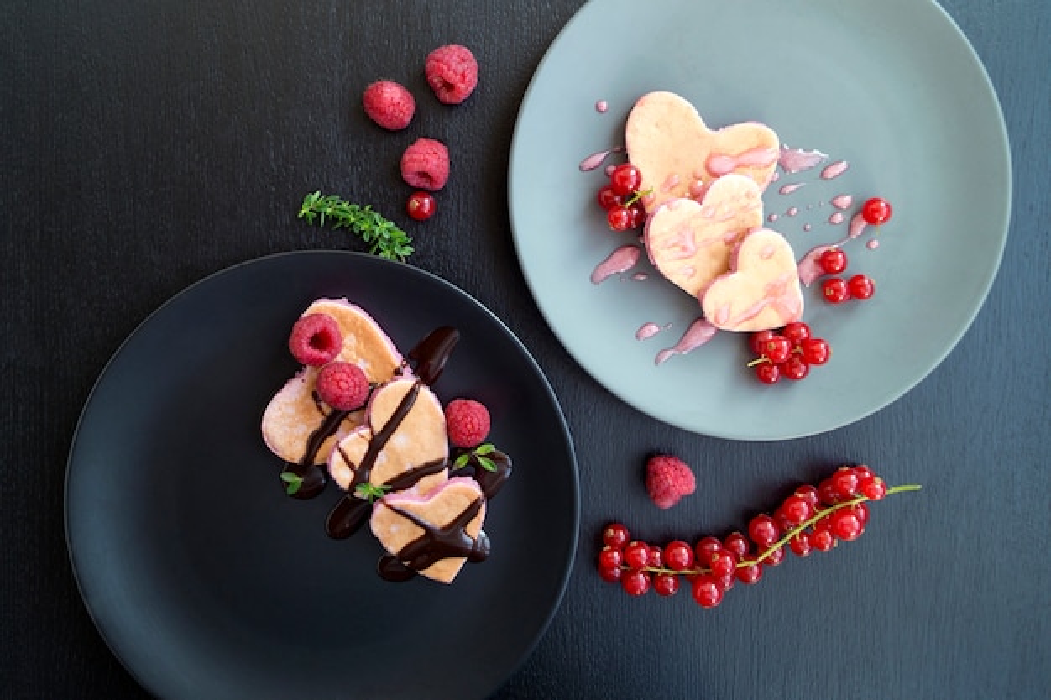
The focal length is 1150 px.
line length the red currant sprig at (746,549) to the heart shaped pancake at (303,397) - 19.4 centimeters
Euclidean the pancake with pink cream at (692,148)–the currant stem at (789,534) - 16.2 centimeters
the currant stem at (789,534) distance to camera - 47.0 centimeters
